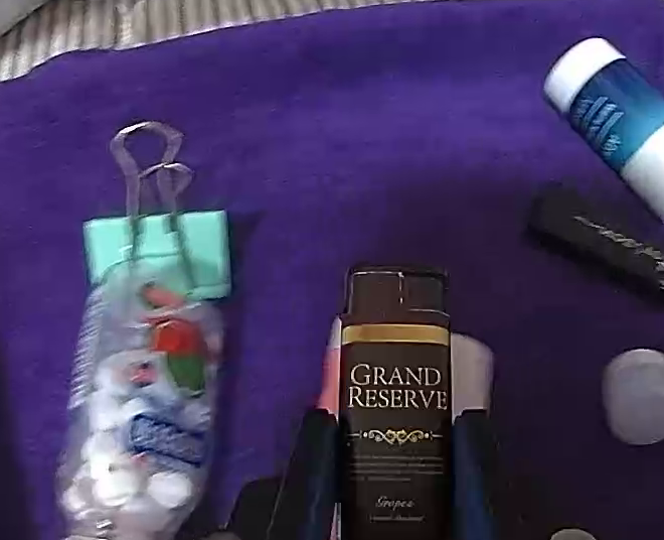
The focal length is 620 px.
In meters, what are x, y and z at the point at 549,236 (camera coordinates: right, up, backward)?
(0.074, 0.012, -0.201)

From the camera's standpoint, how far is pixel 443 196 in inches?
8.46

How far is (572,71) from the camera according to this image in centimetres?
22.0

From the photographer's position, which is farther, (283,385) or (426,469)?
(283,385)

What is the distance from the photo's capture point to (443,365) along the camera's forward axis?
0.123 meters

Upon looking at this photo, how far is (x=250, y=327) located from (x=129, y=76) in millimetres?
94

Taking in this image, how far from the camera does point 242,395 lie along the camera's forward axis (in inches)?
6.81

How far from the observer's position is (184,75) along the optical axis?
200 millimetres

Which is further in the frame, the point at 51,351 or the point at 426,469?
the point at 51,351

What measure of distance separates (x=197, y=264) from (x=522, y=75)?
0.157m

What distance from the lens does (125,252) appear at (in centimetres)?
17.4

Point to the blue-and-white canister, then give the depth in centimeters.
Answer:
(634, 126), 20.6 centimeters

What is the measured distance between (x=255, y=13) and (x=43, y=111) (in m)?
0.119

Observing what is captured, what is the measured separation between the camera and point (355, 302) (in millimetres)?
130

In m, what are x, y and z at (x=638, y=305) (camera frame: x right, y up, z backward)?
(0.108, -0.013, -0.200)

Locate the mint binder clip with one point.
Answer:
(158, 257)

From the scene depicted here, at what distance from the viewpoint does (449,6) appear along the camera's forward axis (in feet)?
0.729

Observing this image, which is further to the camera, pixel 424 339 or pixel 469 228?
pixel 469 228

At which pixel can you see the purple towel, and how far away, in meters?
(302,97), 0.221 meters

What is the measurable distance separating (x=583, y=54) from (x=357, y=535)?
0.197 m
